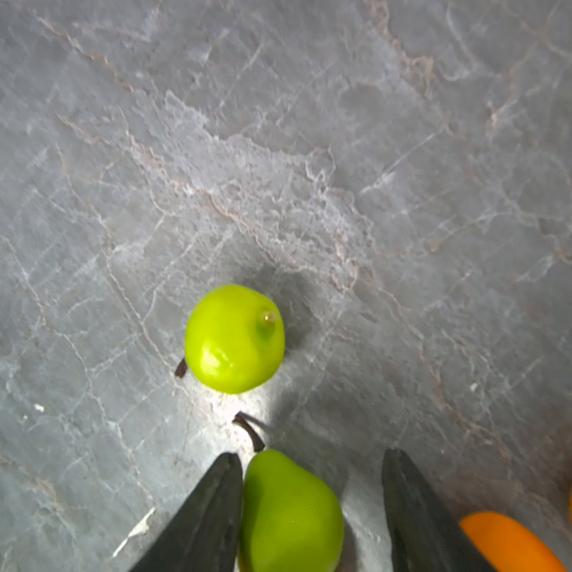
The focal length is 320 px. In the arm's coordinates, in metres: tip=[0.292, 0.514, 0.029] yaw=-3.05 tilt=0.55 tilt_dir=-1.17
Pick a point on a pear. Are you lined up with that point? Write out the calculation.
Pear: at (293, 513)
Going straight down, the gripper lands at: (312, 468)
Offset right in the picture ≈ -0.004 m
Offset up in the picture ≈ -0.007 m
Picture right, in the arm's axes = (cos(yaw), sin(yaw)) = (cos(-3.05), sin(-3.05)) = (-0.996, -0.091)
Picture up, in the arm's axes = (-sin(yaw), cos(yaw)) = (0.091, -0.996)
Move = offset right * picture right + offset up * picture up = -0.004 * (-0.996, -0.091) + (-0.007) * (0.091, -0.996) = (0.003, 0.007) m
Target = tip + move = (0.292, 0.514) + (0.003, 0.007) = (0.295, 0.521) m
Distance to move = sqrt(0.003^2 + 0.007^2) = 0.008 m
Lined up (within 0.02 m)? 0.008 < 0.02, so yes
